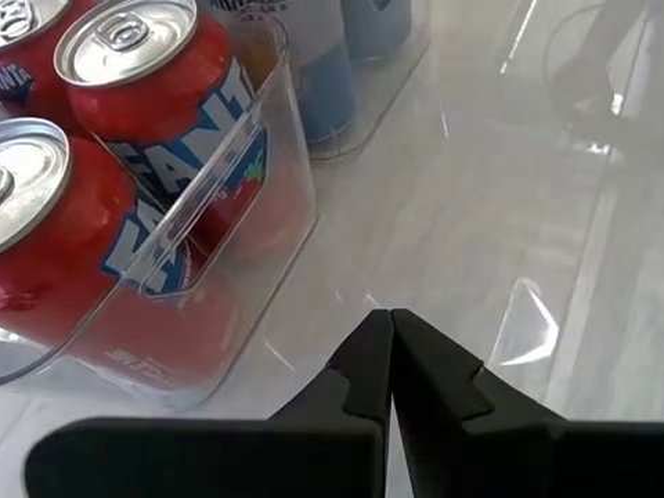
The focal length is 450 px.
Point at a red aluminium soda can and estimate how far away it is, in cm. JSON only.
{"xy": [33, 216], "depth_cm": 12.1}
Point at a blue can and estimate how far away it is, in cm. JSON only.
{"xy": [331, 101], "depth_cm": 25.3}
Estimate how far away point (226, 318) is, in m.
0.211
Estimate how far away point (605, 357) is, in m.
0.194
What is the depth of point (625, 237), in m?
0.219
